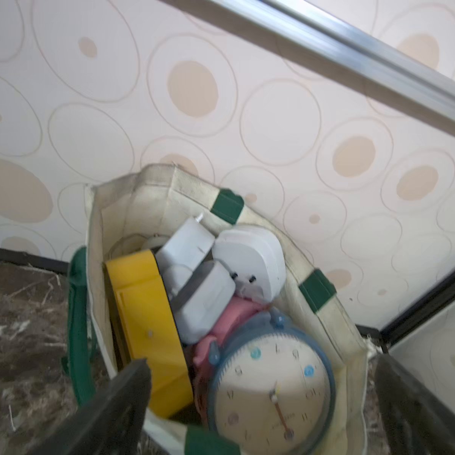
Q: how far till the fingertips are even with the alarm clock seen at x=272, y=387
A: 87 millimetres
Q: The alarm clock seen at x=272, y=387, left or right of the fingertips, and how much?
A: Right by 9 millimetres
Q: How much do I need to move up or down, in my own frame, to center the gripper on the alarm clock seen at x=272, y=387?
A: Down by 144 millimetres
